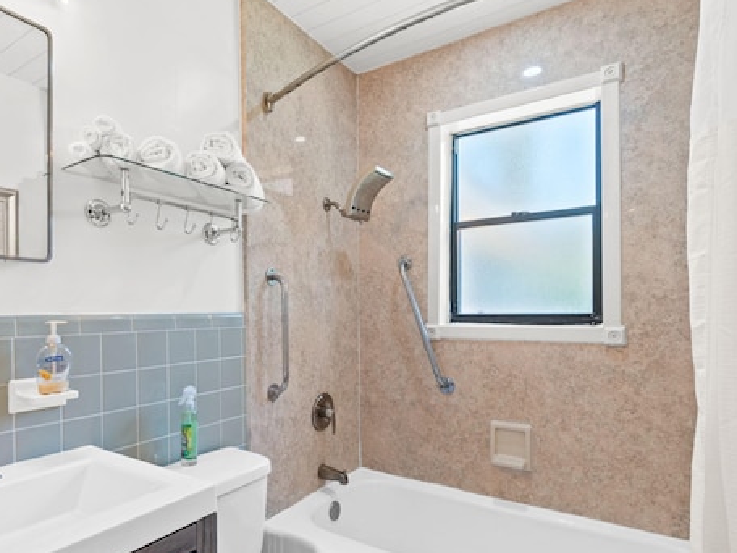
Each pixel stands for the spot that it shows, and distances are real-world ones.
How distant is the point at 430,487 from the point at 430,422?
0.98 ft

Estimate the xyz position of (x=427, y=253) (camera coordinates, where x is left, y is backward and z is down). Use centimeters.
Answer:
(-28, -233, -11)

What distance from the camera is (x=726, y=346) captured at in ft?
2.87

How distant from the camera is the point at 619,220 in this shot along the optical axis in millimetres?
1955

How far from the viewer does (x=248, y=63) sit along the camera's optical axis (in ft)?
5.91

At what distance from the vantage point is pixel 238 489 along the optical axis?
1302mm

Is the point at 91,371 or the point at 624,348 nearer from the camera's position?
the point at 91,371

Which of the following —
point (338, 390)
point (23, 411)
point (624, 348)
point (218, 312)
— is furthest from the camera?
point (338, 390)

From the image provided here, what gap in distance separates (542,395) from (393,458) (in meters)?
0.81

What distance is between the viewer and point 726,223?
2.94ft

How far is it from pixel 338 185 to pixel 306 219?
0.37 metres

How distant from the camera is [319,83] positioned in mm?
2242

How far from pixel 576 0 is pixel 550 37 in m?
0.15

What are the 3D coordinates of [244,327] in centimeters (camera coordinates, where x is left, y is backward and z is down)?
(48, -171, 20)

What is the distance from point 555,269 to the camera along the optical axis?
2182 mm

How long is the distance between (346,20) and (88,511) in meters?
2.09

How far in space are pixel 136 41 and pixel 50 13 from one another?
26 cm

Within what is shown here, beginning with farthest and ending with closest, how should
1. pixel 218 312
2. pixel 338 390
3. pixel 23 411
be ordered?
pixel 338 390 → pixel 218 312 → pixel 23 411

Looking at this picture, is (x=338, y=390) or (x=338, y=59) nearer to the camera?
(x=338, y=59)

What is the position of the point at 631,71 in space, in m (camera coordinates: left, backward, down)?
(-1.00, -1.96, -0.79)

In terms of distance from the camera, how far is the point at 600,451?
194 centimetres

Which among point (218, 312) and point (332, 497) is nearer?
point (218, 312)

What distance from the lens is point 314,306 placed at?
213 cm
